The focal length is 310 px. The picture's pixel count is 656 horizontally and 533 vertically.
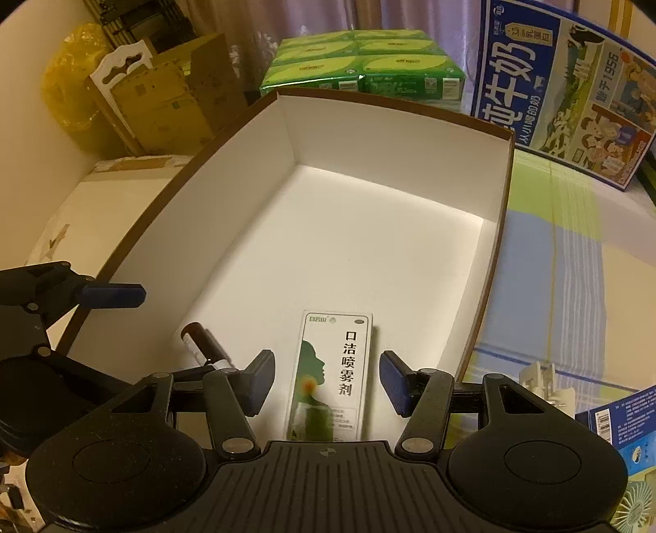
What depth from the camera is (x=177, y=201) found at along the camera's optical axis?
232 mm

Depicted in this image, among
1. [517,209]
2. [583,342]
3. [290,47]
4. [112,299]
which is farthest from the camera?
[290,47]

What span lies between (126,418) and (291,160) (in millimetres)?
352

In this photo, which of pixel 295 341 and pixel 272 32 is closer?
pixel 295 341

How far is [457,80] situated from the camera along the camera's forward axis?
0.980 ft

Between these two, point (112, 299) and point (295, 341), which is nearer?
point (112, 299)

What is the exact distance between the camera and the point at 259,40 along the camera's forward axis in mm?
1139

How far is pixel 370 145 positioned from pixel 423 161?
0.058m

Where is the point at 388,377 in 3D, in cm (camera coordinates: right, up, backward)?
(2.3, -3.8, -11.5)

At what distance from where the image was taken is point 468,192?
280mm

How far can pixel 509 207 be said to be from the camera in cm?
30.3

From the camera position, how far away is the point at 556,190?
306 millimetres

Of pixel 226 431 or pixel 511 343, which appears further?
pixel 511 343

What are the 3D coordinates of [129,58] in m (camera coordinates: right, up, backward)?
(-0.820, 0.917, -0.791)

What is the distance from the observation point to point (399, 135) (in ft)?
0.869

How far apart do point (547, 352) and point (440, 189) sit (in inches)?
7.72

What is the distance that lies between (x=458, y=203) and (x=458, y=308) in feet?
0.393

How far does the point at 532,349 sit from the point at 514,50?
13.04 inches

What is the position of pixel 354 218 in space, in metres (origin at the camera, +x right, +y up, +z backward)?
(0.027, 0.066, -0.318)

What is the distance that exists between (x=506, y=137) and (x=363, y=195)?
0.171 metres

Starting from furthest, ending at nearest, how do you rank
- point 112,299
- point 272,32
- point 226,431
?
point 272,32
point 112,299
point 226,431

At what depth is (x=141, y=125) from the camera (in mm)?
877

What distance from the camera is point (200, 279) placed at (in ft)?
0.958
